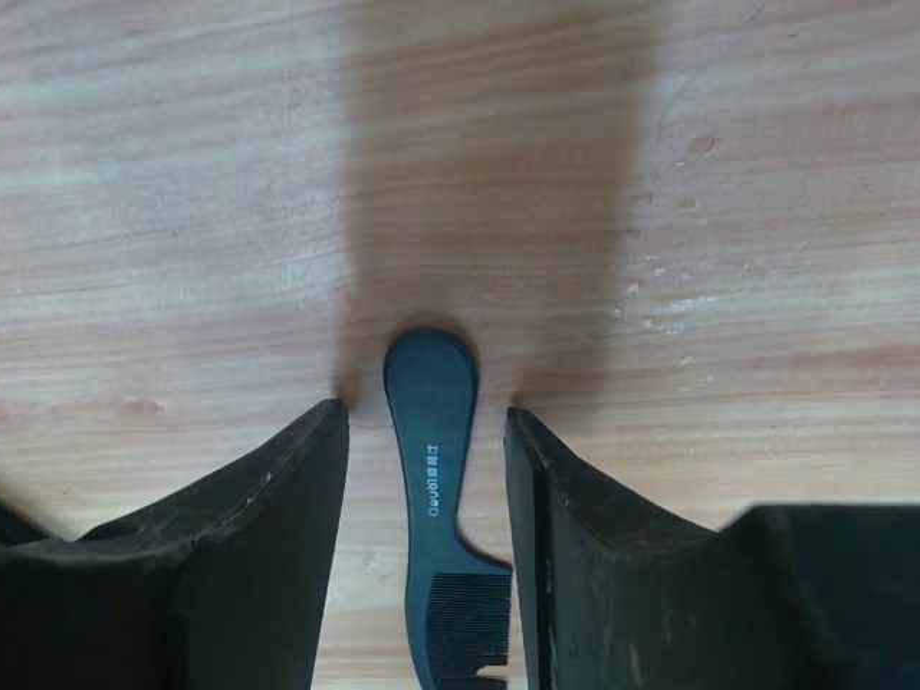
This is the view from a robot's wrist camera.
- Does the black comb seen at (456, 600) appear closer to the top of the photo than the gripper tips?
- No
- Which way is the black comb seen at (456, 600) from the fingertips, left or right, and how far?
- Right by 0.9 cm
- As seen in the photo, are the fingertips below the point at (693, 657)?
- No
